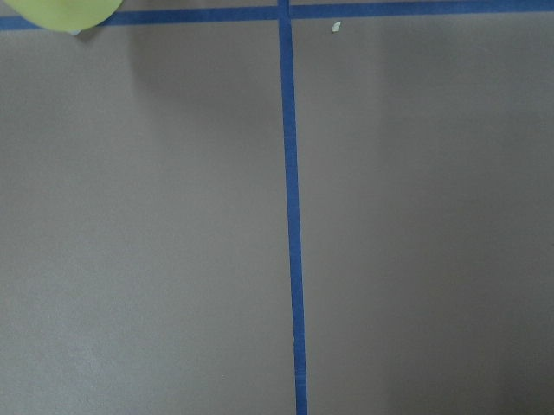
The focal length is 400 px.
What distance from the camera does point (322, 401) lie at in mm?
359

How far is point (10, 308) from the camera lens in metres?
0.328

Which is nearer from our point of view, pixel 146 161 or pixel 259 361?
pixel 146 161

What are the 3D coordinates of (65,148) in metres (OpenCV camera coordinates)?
(-0.163, -0.048, 0.310)

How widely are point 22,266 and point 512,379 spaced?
1.431 feet

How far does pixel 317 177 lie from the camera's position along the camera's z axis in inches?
12.80

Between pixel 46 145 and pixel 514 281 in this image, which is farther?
pixel 514 281

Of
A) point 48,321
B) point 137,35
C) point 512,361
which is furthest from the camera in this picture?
point 512,361

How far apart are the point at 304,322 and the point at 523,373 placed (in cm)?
20.9

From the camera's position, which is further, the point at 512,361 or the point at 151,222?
the point at 512,361

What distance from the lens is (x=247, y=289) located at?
33.7 centimetres

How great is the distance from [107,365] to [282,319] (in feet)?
0.503

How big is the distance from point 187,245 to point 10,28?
0.678ft

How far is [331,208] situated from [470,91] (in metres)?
0.145

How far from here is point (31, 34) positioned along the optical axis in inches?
11.63

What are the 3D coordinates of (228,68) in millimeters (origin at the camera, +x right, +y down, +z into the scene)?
(-38, -108, 307)

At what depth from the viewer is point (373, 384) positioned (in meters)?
0.359

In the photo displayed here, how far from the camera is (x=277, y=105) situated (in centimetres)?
31.4

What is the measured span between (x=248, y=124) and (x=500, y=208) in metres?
0.221

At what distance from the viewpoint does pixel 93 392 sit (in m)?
0.345

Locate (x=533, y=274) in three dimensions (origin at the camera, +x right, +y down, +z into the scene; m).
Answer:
(0.223, 0.056, 0.350)

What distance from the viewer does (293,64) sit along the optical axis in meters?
0.310

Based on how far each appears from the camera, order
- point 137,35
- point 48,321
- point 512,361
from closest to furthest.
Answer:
1. point 137,35
2. point 48,321
3. point 512,361
